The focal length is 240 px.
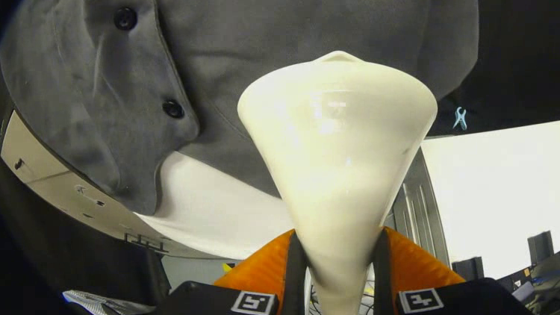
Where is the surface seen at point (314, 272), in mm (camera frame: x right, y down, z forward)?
(15, 73, 121)

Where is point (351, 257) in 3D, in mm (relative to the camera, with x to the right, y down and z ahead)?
(33, 60, 113)

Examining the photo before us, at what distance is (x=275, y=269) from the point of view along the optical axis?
10.1 cm

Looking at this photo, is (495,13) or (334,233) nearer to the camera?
(334,233)

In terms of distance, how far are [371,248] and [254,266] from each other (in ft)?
0.20

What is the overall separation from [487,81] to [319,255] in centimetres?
115.4

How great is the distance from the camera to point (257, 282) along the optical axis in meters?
0.09

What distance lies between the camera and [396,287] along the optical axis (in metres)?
0.07

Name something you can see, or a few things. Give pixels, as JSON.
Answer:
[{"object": "cream garment steamer", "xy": [337, 155]}, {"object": "bright white panel", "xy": [505, 192]}, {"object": "buttoned placket", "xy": [143, 57]}, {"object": "small blue clip", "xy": [460, 118]}]

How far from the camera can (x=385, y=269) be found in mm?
88

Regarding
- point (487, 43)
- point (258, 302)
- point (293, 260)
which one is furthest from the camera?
point (487, 43)

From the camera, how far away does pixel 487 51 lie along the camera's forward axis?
628mm

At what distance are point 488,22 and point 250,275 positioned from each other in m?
1.09

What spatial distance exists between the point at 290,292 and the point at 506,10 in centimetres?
106.8

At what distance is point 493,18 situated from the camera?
0.49 metres

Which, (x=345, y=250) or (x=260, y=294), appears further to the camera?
(x=345, y=250)

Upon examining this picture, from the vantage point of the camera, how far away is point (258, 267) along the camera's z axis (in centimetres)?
10.2

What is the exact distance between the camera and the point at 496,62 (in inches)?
24.57
